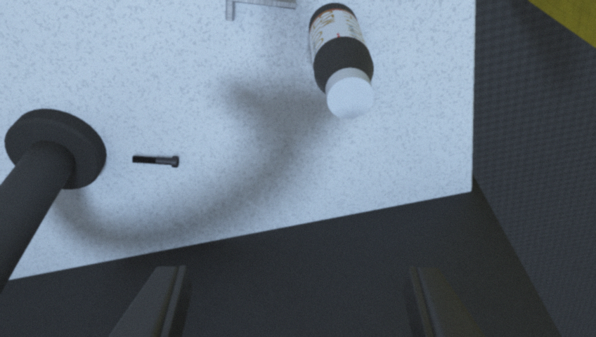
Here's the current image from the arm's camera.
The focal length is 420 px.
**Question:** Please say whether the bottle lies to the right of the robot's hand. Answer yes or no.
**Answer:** yes

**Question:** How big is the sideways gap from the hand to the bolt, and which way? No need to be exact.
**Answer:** left by 15 centimeters

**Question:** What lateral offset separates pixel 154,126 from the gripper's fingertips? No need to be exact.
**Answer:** left by 14 centimeters

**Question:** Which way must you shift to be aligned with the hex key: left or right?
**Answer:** left

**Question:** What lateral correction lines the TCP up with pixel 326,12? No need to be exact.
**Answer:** right by 2 centimeters

